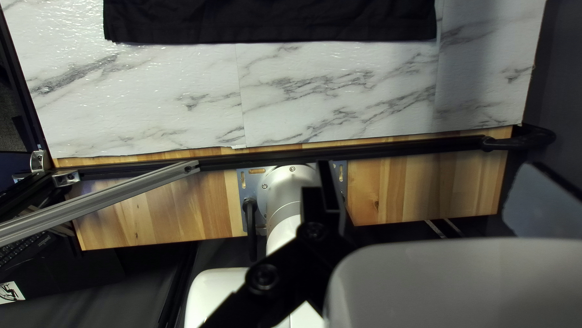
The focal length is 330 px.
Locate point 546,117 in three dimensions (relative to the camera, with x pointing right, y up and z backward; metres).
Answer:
(0.426, 0.077, -0.556)

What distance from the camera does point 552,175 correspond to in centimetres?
13.0

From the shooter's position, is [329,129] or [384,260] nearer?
[384,260]

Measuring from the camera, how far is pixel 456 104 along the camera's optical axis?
1.760 feet

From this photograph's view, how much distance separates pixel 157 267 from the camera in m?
1.002

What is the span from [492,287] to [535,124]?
633 millimetres

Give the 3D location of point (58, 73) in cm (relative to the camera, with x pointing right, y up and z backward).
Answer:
(-33.6, 13.1, -46.9)

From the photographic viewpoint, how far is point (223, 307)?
89 mm

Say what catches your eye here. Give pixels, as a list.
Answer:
- keyboard [16, 249]

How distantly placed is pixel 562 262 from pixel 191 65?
486 millimetres

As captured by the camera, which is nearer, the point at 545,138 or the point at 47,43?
the point at 47,43

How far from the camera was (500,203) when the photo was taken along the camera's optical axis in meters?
0.607

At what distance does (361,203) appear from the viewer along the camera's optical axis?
589mm

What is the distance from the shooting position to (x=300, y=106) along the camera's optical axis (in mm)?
516

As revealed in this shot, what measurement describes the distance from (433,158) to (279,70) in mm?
303

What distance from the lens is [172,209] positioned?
568 millimetres

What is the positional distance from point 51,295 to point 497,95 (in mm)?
1085
